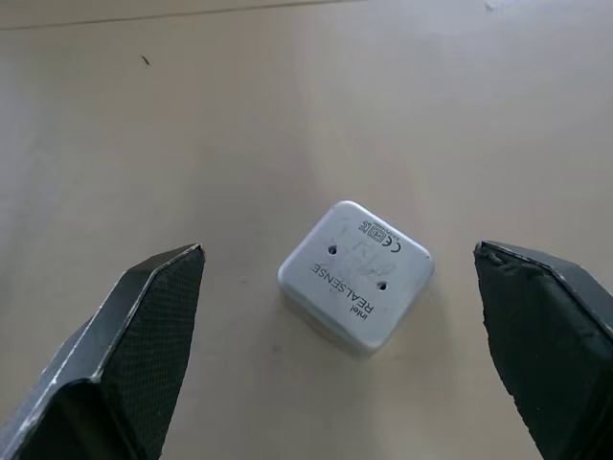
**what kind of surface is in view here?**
it's a smooth, plain, pale surface, like a tabletop.

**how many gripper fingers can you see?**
two

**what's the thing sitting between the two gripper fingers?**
a small silver realsense camera

**Point (328, 346) vs point (163, 282): how much deeper into the scene is the first (inches)? Format: JSON**
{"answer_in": 1.9}

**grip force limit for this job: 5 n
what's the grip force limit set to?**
5 n

